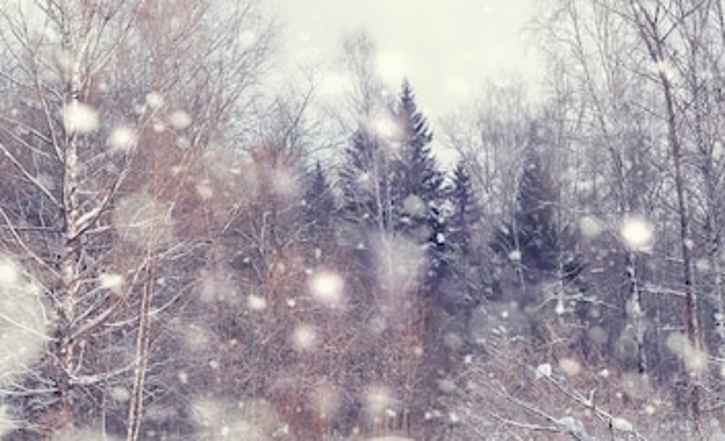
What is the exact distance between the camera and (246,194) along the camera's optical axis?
16658 mm

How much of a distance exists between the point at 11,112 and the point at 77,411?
7.82 metres

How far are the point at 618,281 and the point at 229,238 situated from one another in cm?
1684

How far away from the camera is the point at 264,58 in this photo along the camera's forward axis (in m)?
14.8

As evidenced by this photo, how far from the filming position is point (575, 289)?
2469cm

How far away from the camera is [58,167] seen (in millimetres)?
11319

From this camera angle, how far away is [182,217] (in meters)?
11.5

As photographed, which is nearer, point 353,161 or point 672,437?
point 672,437

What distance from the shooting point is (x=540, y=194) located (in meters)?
25.3

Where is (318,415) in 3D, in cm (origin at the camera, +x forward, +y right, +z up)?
(1499, -79, -353)

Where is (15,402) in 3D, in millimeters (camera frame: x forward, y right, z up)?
(11866, -4826, -2546)

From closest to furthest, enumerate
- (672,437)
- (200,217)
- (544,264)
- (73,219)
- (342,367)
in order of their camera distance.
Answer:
1. (73,219)
2. (672,437)
3. (200,217)
4. (342,367)
5. (544,264)

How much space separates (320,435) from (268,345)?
6.23ft

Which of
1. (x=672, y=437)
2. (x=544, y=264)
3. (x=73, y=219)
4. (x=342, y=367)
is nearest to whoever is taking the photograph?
(x=73, y=219)

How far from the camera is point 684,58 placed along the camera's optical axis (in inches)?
548

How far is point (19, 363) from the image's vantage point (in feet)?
29.9

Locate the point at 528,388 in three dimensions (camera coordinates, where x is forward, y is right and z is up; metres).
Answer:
(10.43, 2.14, -2.16)

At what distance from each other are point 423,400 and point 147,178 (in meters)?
8.84

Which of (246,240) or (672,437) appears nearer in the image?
(672,437)

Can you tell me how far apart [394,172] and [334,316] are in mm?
11143

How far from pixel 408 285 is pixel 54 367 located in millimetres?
11281

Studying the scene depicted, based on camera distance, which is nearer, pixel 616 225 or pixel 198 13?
pixel 198 13

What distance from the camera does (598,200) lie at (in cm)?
2687
